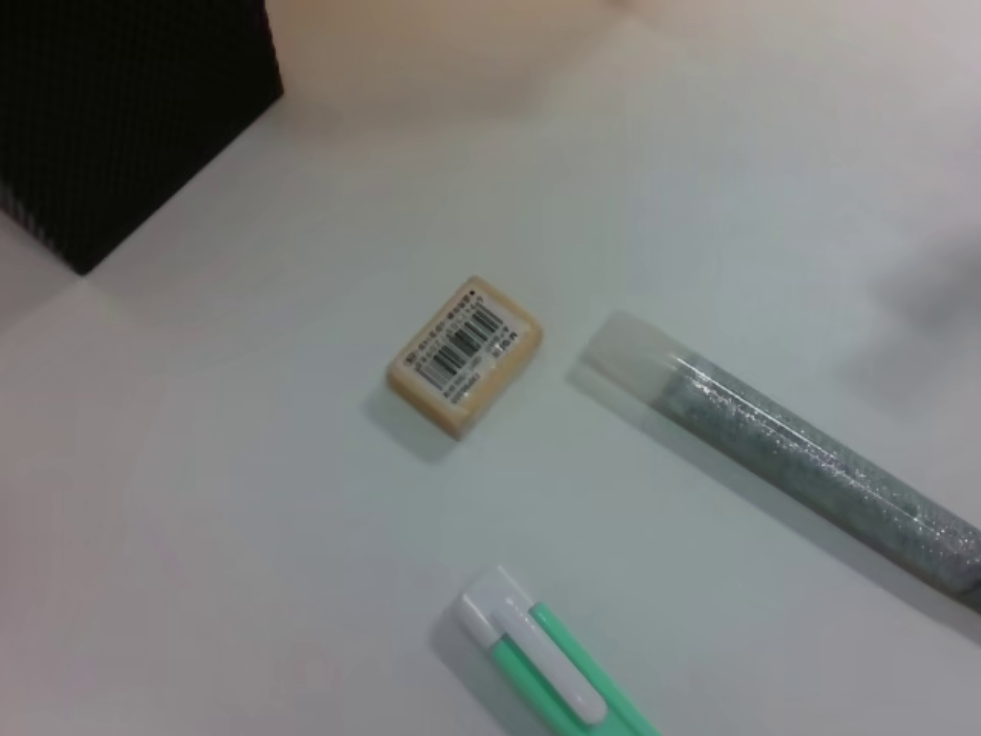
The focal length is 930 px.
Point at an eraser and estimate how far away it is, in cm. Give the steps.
Pixel: (451, 371)
Opposite edges: (418, 409), (512, 302)
Size in the image = sqrt((512 - 418)**2 + (409 - 302)**2) = 142 px
Actual size ~ 3.4 cm
Distance = focal length * actual size / size in the image = 930 * 3.4 / 142 = 22.3 cm
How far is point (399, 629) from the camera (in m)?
0.206
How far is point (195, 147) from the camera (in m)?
0.232
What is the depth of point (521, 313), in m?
0.220
